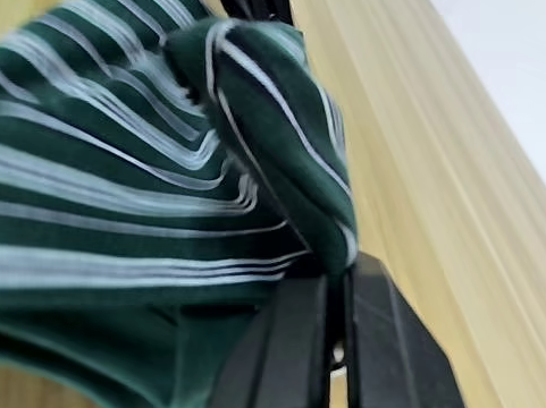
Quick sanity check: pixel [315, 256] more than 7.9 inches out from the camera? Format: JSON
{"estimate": false}
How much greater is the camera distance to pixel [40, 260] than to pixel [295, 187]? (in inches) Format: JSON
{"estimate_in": 1.1}
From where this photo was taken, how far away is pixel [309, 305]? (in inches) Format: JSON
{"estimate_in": 2.7}
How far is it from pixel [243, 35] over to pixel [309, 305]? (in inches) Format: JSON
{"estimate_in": 2.7}
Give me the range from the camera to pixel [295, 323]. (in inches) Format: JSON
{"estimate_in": 2.5}
